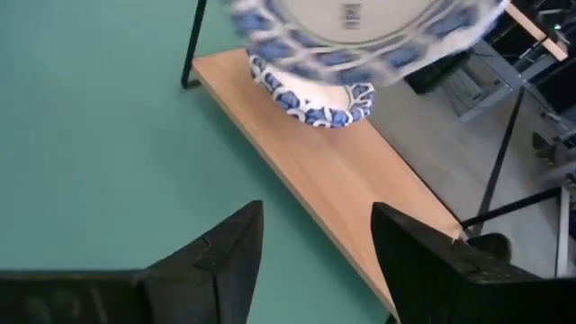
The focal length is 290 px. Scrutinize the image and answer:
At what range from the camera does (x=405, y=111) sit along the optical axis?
8.028ft

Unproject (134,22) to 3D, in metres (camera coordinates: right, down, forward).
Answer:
(-0.214, -0.190, 0.391)

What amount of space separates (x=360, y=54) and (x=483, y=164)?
303.2 cm

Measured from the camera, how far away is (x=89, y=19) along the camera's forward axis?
0.359 metres

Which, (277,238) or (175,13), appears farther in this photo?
(175,13)

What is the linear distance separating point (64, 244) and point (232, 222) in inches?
9.64

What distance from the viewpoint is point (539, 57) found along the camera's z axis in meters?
2.415

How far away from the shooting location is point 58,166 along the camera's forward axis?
0.884 ft

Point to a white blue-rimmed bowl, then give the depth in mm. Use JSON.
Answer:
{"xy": [310, 99], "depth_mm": 333}

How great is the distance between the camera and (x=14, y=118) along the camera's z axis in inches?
10.63

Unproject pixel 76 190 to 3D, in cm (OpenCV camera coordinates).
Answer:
(-20.2, 2.6, 26.8)

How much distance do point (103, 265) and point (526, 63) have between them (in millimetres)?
3267

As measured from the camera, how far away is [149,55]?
1.242 feet

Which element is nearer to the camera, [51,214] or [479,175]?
[51,214]

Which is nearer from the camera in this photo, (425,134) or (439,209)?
(439,209)

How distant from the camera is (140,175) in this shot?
0.303 metres

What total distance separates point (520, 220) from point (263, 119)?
2992mm

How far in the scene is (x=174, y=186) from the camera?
1.032 feet
